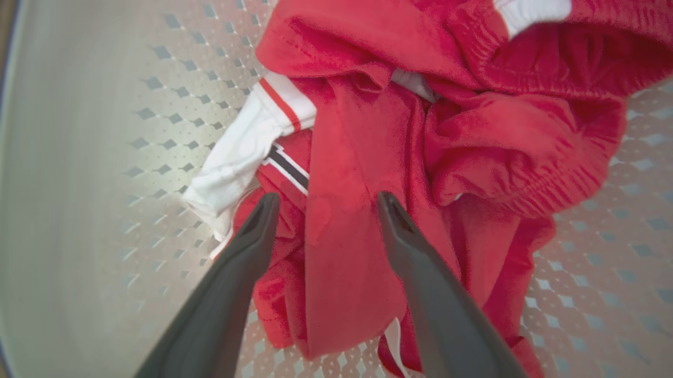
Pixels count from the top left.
Query: Relative to the camera, is pixel (x=609, y=272) farther off than pixel (x=247, y=25)? Reply YES or NO.
Result: NO
Query: Could you estimate how far pixel (x=579, y=244) is from the camera?
Result: 0.12 metres
Query: Range to pixel (x=487, y=296)?
Result: 0.13 metres
Query: Could you estimate how far pixel (x=136, y=51) is from the camera?
Result: 0.10 metres
Query: How far off is pixel (x=54, y=164) from whoever took this picture?
Result: 0.09 metres
Query: Estimate the camera's range to pixel (x=455, y=49).
Result: 0.11 metres
